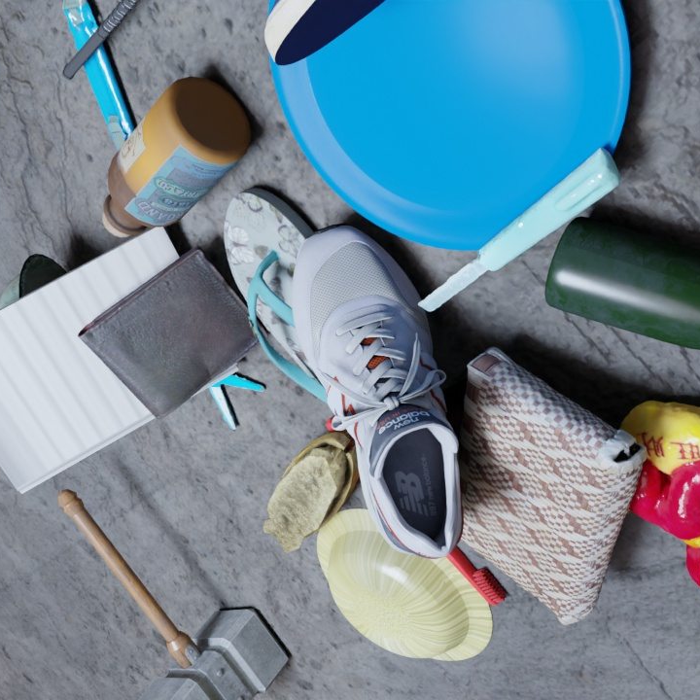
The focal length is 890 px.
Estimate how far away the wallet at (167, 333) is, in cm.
72.1
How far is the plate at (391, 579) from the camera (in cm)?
82.2
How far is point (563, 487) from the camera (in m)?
0.58
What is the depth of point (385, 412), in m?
0.54
